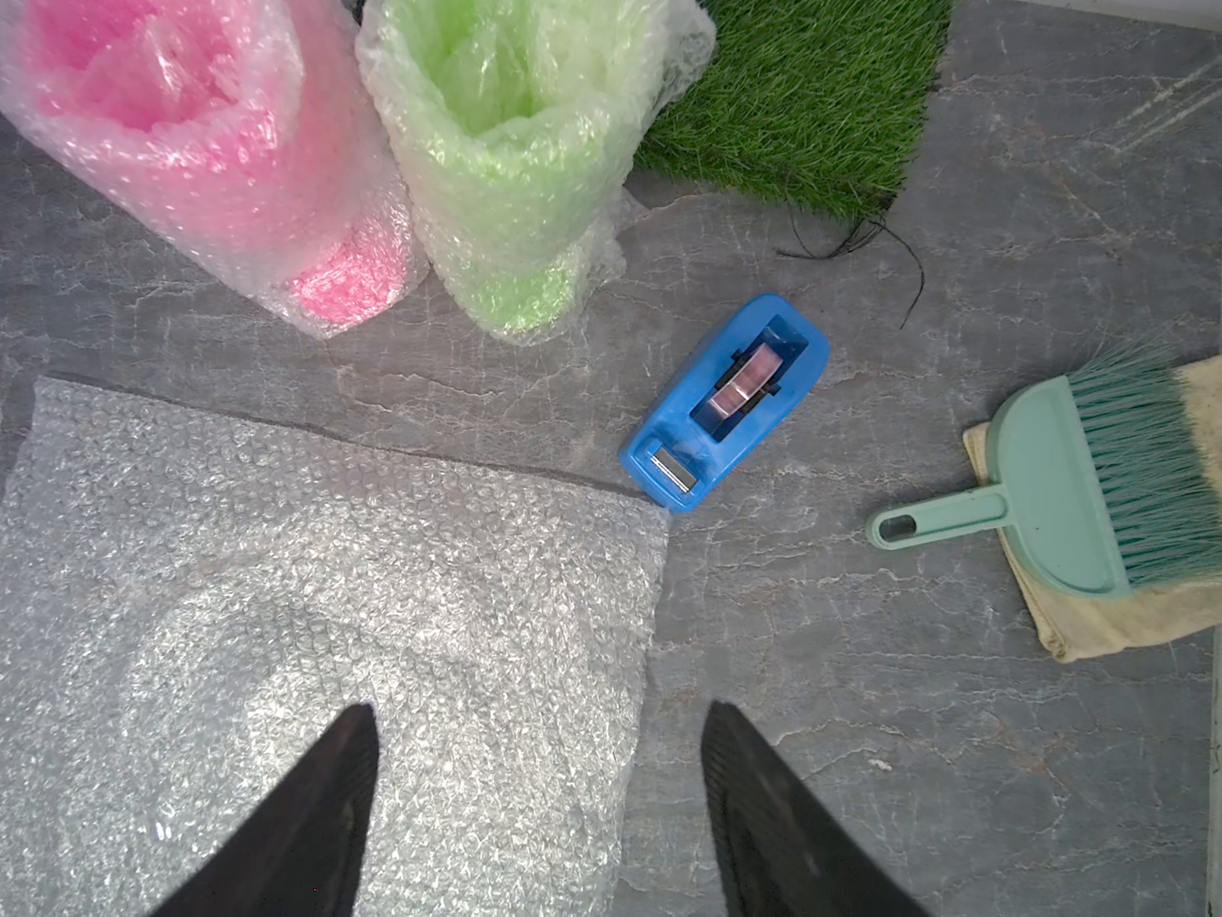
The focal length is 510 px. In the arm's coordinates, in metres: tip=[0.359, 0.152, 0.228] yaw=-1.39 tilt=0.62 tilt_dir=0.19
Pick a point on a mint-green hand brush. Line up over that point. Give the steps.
Mint-green hand brush: at (1104, 504)
Where the gripper would land: (542, 596)
Gap right in the image ≈ 0.321 m
Gap up in the image ≈ 0.050 m
Image right, in the arm's axes = (cos(yaw), sin(yaw)) = (cos(-1.39), sin(-1.39)) = (0.180, -0.984)
Image up, in the arm's axes = (-sin(yaw), cos(yaw)) = (0.984, 0.180)
Move = gap right × image right + gap up × image up = 0.321 × (0.180, -0.984) + 0.050 × (0.984, 0.180) = (0.107, -0.307) m
Target = tip + move = (0.359, 0.152) + (0.107, -0.307) = (0.466, -0.155) m
Distance to move = √(0.107² + (-0.307)²) = 0.325 m
Lined up to begin with (within 0.02 m)? 0.325 ≥ 0.02, so no
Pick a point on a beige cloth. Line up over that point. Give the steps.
Beige cloth: at (1084, 628)
Where the gripper would land: (542, 596)
Gap right in the image ≈ 0.307 m
Gap up in the image ≈ -0.015 m
Image right, in the arm's axes = (cos(yaw), sin(yaw)) = (cos(-1.39), sin(-1.39)) = (0.180, -0.984)
Image up, in the arm's axes = (-sin(yaw), cos(yaw)) = (0.984, 0.180)
Move = gap right × image right + gap up × image up = 0.307 × (0.180, -0.984) + (-0.015) × (0.984, 0.180) = (0.040, -0.305) m
Target = tip + move = (0.359, 0.152) + (0.040, -0.305) = (0.399, -0.153) m
Distance to move = √(0.040² + (-0.305)²) = 0.308 m
Lined up to begin with (within 0.02 m)? 0.308 ≥ 0.02, so no
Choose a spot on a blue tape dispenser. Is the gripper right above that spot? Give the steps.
Blue tape dispenser: at (753, 371)
Where the gripper would land: (542, 596)
Gap right in the image ≈ 0.108 m
Gap up in the image ≈ 0.111 m
Image right, in the arm's axes = (cos(yaw), sin(yaw)) = (cos(-1.39), sin(-1.39)) = (0.180, -0.984)
Image up, in the arm's axes = (-sin(yaw), cos(yaw)) = (0.984, 0.180)
Move = gap right × image right + gap up × image up = 0.108 × (0.180, -0.984) + 0.111 × (0.984, 0.180) = (0.129, -0.086) m
Target = tip + move = (0.359, 0.152) + (0.129, -0.086) = (0.488, 0.066) m
Distance to move = √(0.129² + (-0.086)²) = 0.155 m
Lined up (within 0.02 m)? 0.155 ≥ 0.02, so no
